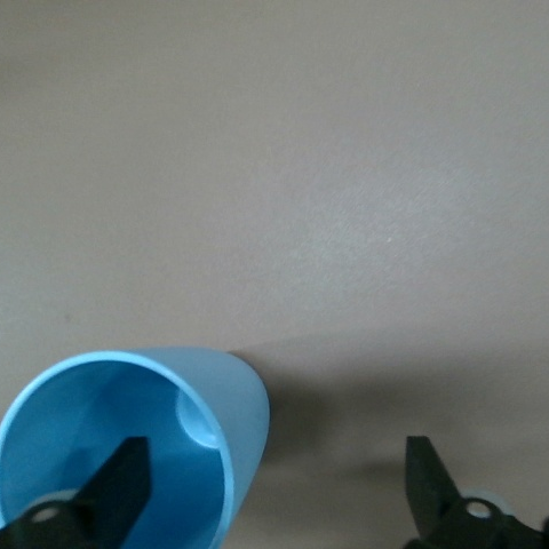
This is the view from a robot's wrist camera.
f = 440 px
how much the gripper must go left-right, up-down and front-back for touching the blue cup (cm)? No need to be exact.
2 centimetres to the left / 3 centimetres up / 3 centimetres back
